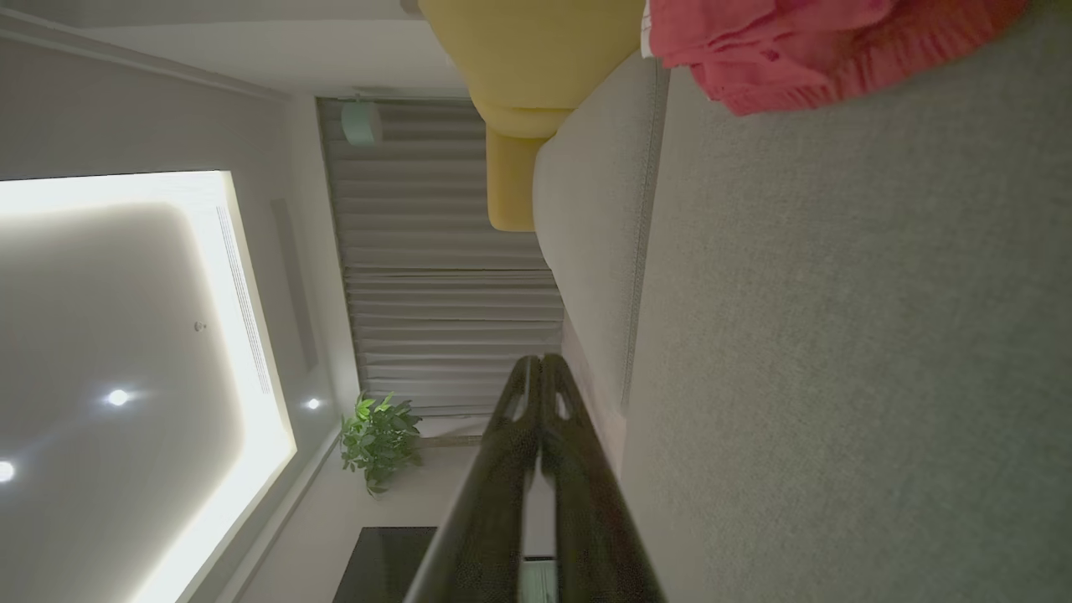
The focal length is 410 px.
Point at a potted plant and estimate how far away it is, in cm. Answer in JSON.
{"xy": [379, 440], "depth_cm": 335.7}
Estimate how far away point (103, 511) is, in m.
1.80
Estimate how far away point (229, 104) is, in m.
2.65
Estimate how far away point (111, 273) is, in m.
1.85
